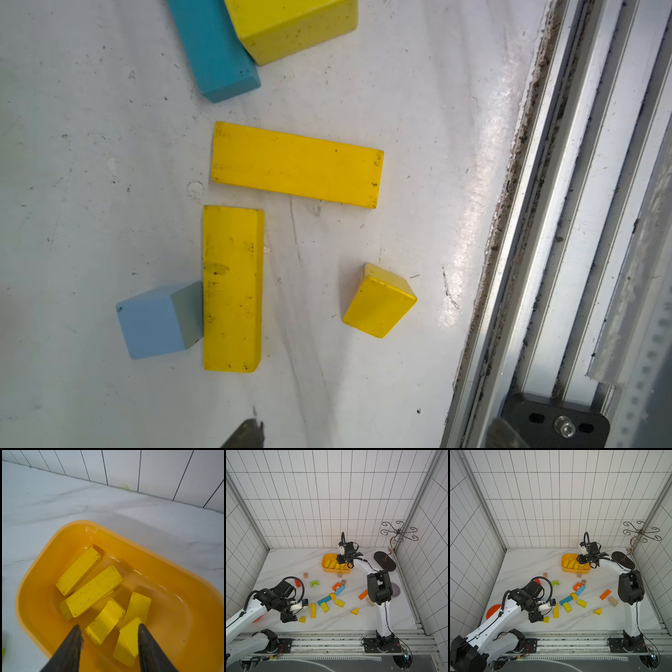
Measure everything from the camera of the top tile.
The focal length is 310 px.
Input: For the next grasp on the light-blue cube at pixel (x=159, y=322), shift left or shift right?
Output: Left
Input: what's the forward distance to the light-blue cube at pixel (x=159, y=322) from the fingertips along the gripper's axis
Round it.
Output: 6 centimeters
